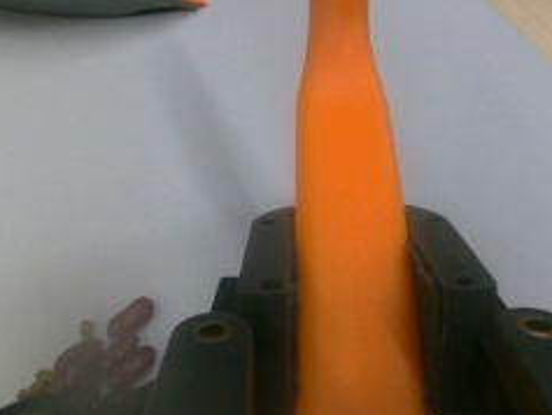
Operator: 3 inches — is point 548,395 closer than that to the camera?
Robot: Yes.
Operator: Does point 152,276 lie beyond 17 inches of the camera?
Robot: No.
Operator: Which one is more distant from the lens: point 364,206 or point 110,12? Reply in plain English.
Robot: Point 110,12 sits farther back.
